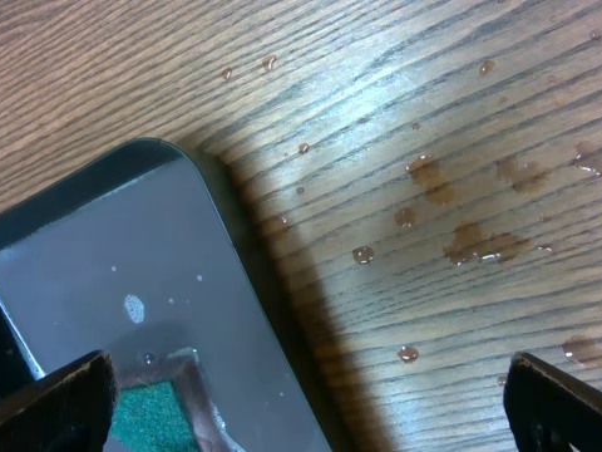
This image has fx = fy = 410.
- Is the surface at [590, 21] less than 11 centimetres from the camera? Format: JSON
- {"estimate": false}
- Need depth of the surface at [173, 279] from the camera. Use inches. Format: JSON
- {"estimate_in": 8.4}
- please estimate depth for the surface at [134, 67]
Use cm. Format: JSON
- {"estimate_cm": 19.6}
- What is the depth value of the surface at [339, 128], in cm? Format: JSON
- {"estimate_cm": 18.1}
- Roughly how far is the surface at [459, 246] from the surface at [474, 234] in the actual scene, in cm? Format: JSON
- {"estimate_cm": 0.8}
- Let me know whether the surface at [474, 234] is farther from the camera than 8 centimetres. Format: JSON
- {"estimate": true}
